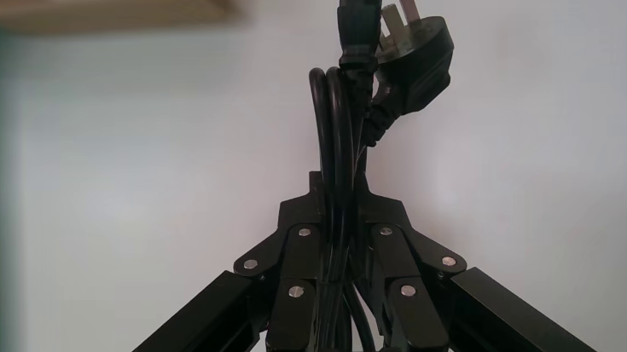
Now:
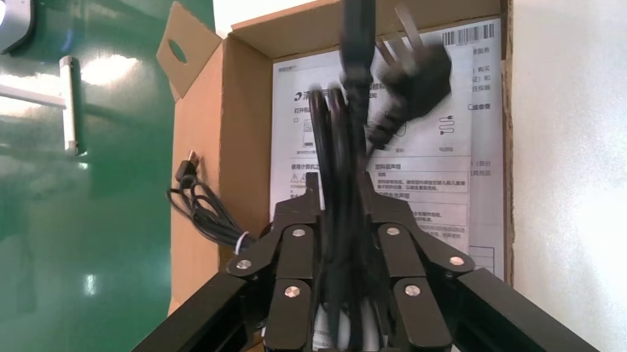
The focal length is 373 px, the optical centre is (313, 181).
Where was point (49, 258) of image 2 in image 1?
out of view
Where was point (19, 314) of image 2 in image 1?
out of view
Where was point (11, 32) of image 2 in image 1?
out of view
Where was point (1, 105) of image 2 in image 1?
out of view
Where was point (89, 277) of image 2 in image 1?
out of view
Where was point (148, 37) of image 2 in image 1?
out of view
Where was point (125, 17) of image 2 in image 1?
out of view
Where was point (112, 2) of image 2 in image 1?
out of view
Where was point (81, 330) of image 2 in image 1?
out of view
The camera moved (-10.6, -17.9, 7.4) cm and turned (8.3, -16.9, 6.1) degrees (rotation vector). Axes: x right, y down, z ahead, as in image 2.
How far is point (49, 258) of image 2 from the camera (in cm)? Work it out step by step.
In image 1: out of view, so can't triangulate
Depth ≈ 178.9 cm
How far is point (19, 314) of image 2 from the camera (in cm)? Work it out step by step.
In image 1: out of view, so can't triangulate
Depth ≈ 185.1 cm
